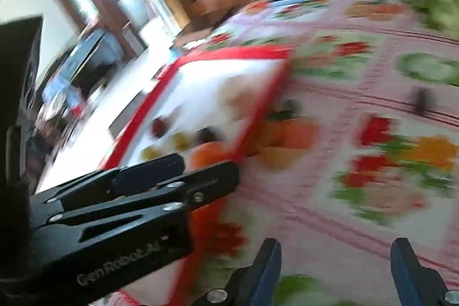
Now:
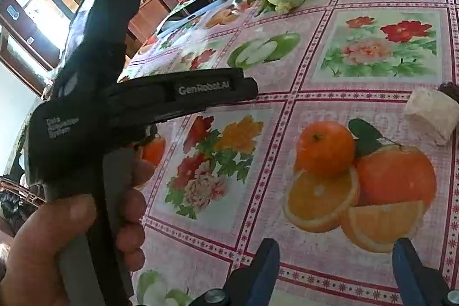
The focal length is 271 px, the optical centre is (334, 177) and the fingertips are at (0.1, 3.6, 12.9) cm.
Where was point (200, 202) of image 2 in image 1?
[395, 210]
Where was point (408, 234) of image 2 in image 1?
out of view
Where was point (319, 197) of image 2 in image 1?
out of view
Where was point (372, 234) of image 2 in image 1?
out of view
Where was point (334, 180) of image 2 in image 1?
out of view
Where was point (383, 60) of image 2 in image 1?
out of view
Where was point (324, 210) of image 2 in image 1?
out of view
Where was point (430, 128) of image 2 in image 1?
out of view
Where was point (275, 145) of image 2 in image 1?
out of view
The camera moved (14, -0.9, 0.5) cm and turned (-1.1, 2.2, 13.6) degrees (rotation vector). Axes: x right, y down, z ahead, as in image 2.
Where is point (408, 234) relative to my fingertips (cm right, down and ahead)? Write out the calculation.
In image 1: out of view, so can't triangulate
Depth by eye ≈ 13.6 cm
Right of the camera ≈ 3.8 cm
Down from the camera ≈ 3.0 cm
From the fingertips = (right, down, depth) - fingertips = (3.8, 3.0, 13.6) - (0.1, 3.6, 12.9) = (3.7, -0.6, 0.7) cm
Between the fingers? maybe
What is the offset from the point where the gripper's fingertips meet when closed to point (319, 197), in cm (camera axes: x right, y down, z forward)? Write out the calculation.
In image 1: out of view, so can't triangulate
Depth by eye ≈ 16.0 cm
Right of the camera = (x - centre x) * depth / focal length = (319 - 334) * 16.0 / 271 = -0.9 cm
Down from the camera = (y - centre y) * depth / focal length = (197 - 177) * 16.0 / 271 = 1.2 cm
From the fingertips = (right, down, depth) - fingertips = (-0.9, 1.2, 16.0) - (0.1, 3.6, 12.9) = (-1.0, -2.4, 3.1) cm
Between the fingers? no
